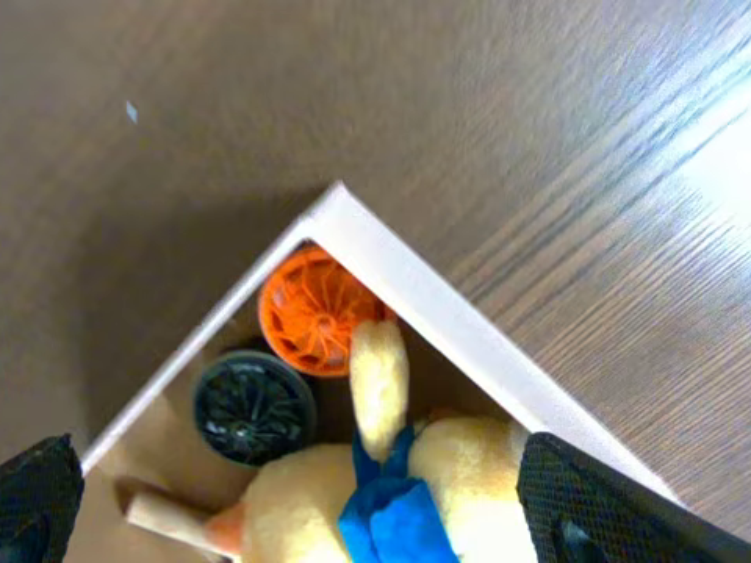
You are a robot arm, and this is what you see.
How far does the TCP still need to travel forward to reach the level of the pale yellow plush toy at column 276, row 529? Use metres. 0.048 metres more.
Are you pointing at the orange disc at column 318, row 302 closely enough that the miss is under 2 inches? Yes
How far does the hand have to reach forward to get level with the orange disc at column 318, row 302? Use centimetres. I'd say 9.7 centimetres.
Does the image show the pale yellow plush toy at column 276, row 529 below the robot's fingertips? Yes.
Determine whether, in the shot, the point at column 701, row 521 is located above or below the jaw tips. In the shot, the point at column 701, row 521 is below the jaw tips.
